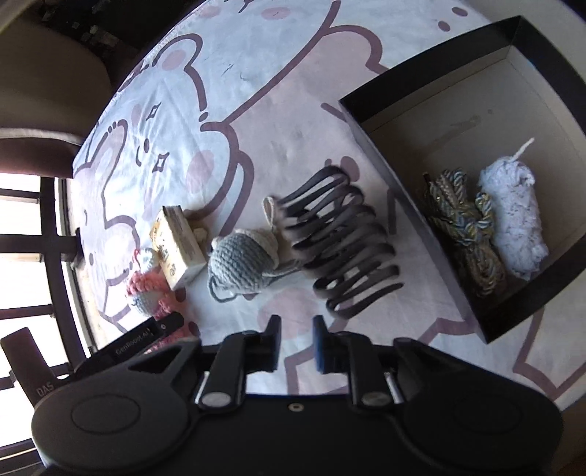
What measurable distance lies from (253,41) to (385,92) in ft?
0.708

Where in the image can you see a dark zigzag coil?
(344, 242)

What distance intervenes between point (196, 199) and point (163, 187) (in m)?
0.065

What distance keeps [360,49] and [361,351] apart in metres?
0.276

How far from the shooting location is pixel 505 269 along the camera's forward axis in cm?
15.8

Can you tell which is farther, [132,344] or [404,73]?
[132,344]

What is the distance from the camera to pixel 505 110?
165mm

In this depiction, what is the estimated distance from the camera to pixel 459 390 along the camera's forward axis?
0.174 ft

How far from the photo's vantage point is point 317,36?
0.231 m

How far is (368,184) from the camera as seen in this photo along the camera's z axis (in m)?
0.216

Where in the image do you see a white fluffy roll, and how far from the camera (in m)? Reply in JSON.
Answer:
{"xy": [513, 220], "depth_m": 0.139}

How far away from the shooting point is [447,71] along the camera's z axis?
6.26 inches

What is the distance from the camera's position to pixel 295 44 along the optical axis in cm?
24.0

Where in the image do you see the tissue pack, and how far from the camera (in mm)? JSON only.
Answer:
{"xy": [176, 249], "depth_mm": 246}

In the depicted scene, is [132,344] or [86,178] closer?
[132,344]

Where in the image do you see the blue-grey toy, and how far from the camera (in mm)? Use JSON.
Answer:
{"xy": [238, 266], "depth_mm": 201}

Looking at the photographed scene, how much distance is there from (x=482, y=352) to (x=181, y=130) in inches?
15.89

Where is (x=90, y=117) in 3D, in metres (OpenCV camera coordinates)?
(-0.546, -0.357, 0.489)

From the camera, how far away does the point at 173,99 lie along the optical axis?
307 millimetres

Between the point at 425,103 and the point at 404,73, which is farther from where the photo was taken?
the point at 425,103

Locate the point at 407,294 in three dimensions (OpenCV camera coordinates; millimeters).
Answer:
(88, 33, 205)

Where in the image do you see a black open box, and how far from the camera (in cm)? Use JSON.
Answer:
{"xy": [440, 70], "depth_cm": 15.6}

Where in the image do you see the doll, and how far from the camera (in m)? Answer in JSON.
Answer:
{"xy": [147, 289], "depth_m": 0.268}
